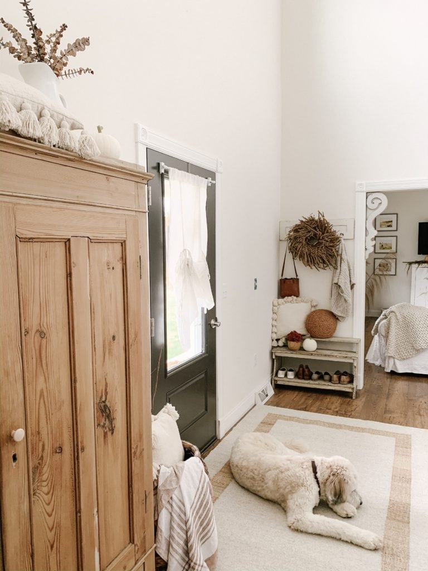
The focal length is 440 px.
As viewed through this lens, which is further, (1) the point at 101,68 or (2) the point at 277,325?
(2) the point at 277,325

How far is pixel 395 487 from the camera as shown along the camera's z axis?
2.71 m

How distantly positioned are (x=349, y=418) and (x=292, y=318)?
1226 mm

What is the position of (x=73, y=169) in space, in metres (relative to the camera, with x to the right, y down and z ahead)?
(-0.40, -0.33, 1.26)

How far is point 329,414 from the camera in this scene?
3.96 m

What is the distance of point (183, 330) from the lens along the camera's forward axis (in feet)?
8.92

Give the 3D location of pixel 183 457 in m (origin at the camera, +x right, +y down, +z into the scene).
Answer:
(-0.16, 0.87, 2.25)

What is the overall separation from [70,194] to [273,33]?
13.7 ft

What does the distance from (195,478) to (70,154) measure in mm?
1521

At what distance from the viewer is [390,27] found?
4.39m

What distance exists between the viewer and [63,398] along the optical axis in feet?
4.16

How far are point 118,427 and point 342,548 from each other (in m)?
1.42

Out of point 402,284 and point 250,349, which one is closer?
point 250,349

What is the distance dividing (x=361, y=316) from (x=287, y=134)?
2.13 m

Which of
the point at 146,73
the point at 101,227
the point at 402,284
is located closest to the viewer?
the point at 101,227

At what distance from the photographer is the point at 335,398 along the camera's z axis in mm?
4398

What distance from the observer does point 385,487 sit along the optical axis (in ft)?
8.93

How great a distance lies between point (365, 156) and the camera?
15.0 ft

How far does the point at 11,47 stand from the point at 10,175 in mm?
606

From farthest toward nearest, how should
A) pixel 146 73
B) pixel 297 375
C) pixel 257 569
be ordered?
pixel 297 375 > pixel 146 73 > pixel 257 569

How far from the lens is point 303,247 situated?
468cm

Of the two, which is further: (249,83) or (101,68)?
(249,83)

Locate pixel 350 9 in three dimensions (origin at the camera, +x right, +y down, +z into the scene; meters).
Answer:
(1.40, -2.81, 4.54)
